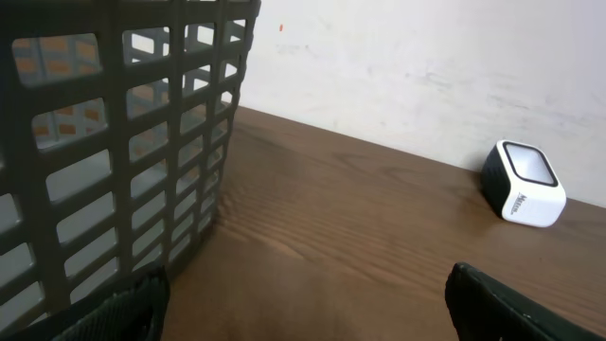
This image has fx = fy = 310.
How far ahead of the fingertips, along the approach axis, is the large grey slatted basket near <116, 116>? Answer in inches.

2.1 in

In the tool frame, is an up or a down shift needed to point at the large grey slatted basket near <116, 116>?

up

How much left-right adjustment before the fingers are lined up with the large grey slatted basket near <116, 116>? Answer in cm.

left: 7.8 cm

